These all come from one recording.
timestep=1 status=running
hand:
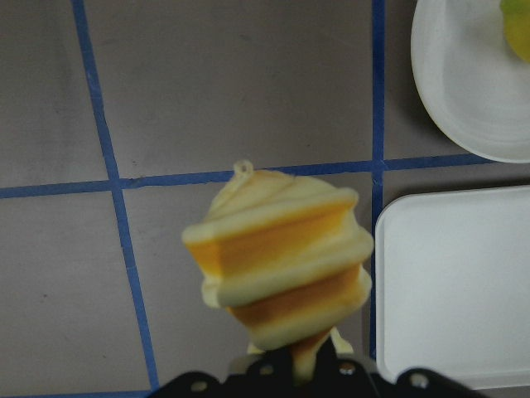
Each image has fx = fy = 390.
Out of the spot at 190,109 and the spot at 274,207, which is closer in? the spot at 274,207
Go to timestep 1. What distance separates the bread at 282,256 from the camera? about 0.113 meters
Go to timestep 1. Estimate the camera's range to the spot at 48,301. about 0.391 meters
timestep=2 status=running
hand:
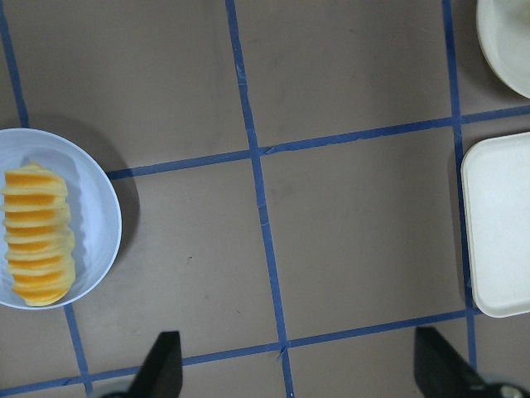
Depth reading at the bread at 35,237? about 0.399 meters
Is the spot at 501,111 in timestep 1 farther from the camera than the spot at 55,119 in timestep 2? no
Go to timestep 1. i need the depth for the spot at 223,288 about 0.113 meters
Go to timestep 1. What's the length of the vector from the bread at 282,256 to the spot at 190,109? about 0.246 meters
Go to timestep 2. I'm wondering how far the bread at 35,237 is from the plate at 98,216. about 0.067 meters
